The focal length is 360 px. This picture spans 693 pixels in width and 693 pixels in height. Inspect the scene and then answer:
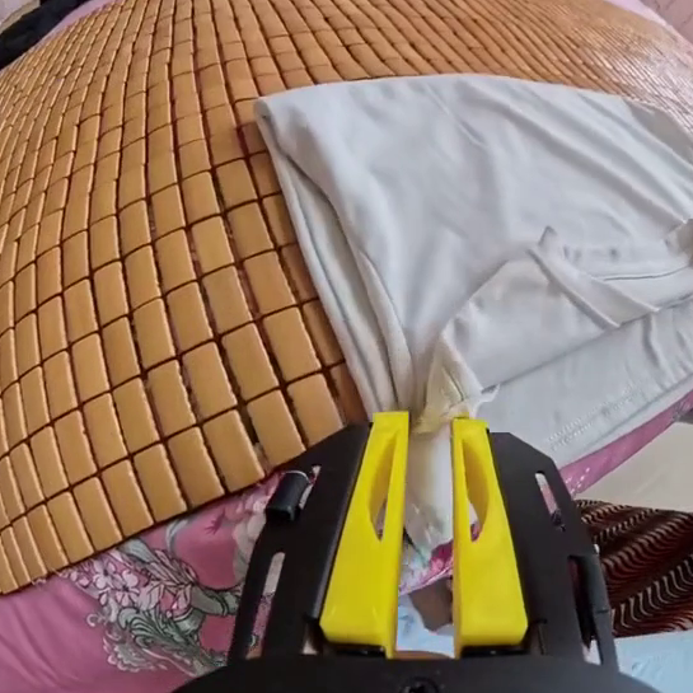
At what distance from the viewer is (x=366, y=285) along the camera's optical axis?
19.2 centimetres

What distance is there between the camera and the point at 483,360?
0.180 m

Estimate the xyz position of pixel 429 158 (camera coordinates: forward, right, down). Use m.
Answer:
(0.230, 0.050, -0.132)

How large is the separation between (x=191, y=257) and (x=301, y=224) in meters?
0.067

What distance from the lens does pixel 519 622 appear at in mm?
47

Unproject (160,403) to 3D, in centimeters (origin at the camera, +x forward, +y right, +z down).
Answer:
(18.2, -10.1, 2.6)

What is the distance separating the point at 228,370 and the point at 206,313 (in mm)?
35

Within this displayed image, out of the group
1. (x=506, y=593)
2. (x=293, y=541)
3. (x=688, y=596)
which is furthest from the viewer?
(x=688, y=596)

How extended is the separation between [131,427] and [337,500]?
5.90 inches

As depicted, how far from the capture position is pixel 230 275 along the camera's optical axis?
0.201m

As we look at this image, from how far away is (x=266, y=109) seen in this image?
0.212 metres

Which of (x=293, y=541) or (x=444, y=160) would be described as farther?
(x=444, y=160)

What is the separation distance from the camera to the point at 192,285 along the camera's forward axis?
199 mm

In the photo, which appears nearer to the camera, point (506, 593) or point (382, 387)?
point (506, 593)

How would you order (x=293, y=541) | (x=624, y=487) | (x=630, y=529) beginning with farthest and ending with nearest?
(x=624, y=487)
(x=630, y=529)
(x=293, y=541)

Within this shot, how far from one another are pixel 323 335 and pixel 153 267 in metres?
0.114

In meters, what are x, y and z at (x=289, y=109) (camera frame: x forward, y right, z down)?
(0.210, -0.044, -0.152)

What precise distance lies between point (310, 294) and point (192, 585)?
0.538ft

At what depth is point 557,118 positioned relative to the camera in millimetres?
254

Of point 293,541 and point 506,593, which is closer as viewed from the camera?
point 506,593

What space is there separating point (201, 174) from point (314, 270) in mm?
113

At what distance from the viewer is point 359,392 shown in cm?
18.3

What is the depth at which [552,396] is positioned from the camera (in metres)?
0.182
